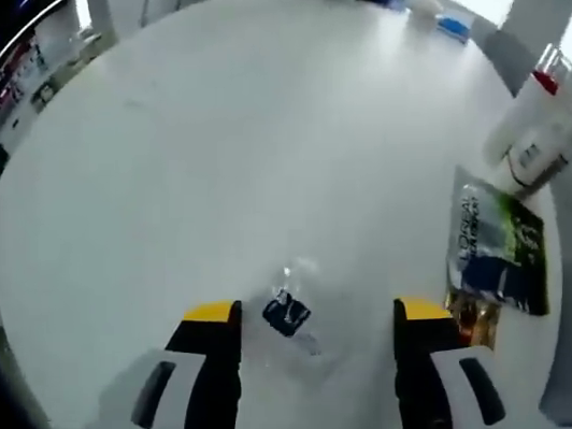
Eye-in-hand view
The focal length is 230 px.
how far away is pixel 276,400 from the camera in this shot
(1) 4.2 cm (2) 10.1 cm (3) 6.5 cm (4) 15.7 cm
2
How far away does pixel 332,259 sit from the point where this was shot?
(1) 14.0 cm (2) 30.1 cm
1
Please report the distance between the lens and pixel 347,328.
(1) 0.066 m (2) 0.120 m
2
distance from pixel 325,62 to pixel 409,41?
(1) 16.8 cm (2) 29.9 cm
2
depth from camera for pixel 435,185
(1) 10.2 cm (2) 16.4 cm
2
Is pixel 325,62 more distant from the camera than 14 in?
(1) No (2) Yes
1
